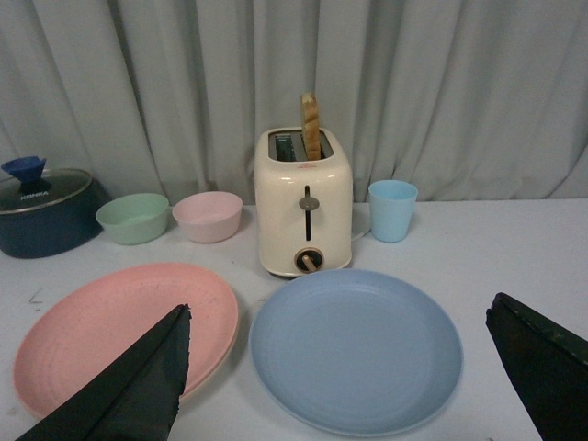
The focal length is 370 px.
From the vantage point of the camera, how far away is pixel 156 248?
2.015 ft

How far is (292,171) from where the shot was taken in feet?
1.501

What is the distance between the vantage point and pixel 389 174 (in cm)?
67.8

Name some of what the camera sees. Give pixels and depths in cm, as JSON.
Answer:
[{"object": "blue plate", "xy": [356, 350], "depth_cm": 40.8}, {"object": "pink plate", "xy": [102, 327], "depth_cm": 44.2}]

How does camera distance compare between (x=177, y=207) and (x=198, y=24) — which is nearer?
(x=198, y=24)

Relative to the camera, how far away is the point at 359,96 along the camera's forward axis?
23.89 inches

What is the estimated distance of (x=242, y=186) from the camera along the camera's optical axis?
694 mm

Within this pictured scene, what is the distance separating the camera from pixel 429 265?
55.2cm

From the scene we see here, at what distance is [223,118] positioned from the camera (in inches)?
24.15

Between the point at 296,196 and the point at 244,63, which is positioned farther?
the point at 244,63

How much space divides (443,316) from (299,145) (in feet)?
1.010

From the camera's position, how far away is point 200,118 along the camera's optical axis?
62.8 cm

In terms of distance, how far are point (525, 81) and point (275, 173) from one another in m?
0.449

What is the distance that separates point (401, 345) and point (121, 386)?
38.9cm

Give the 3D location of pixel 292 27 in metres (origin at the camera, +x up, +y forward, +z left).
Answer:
(0.297, 0.546, 0.003)

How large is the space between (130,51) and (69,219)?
289mm

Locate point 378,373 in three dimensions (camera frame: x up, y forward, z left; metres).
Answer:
(-0.156, 0.381, -0.089)

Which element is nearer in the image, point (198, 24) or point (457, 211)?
point (198, 24)
